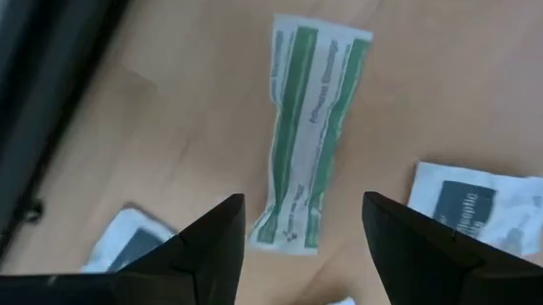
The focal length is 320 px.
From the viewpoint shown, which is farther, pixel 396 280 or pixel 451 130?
pixel 451 130

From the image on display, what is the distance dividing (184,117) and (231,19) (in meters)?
0.036

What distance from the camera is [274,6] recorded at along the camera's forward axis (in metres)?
0.096

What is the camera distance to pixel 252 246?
0.127 meters

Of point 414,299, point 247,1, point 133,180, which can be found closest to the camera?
point 414,299

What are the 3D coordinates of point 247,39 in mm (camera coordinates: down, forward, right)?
(-36, 99, -8)

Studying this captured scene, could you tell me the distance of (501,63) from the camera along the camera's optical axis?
4.19 inches

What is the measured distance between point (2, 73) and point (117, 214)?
0.194 ft

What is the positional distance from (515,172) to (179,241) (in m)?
0.128

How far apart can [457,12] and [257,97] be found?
0.070 metres

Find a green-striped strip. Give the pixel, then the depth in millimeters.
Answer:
[311,130], 111 millimeters

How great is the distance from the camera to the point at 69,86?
0.102m

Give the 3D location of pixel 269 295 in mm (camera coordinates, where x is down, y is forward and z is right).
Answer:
(63, 140, -1)

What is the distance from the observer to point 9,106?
0.102 metres

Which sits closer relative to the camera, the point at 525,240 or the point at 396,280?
the point at 396,280

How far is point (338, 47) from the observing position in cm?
10.1

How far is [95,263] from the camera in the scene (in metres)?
0.127

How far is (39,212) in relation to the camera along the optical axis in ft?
0.389
